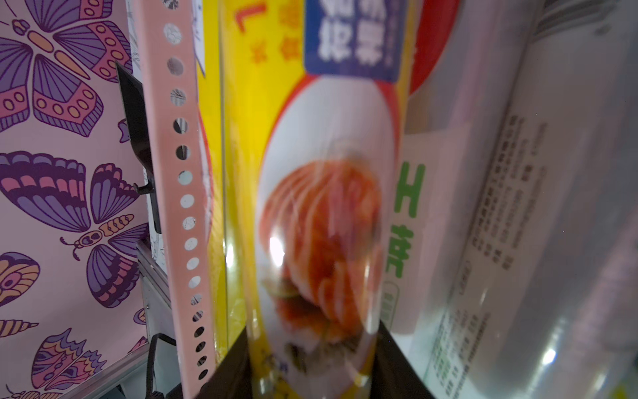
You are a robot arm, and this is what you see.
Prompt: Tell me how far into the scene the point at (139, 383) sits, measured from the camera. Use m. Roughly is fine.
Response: Looks like 0.57 meters.

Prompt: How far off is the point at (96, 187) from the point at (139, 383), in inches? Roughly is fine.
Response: That's roughly 19 inches.

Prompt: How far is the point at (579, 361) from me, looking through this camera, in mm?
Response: I'd estimate 68 millimeters.

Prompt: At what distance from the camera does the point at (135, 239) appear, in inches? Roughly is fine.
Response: 19 inches, roughly.

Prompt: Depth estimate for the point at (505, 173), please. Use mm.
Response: About 71 millimeters.

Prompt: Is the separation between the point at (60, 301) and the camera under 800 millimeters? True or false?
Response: true

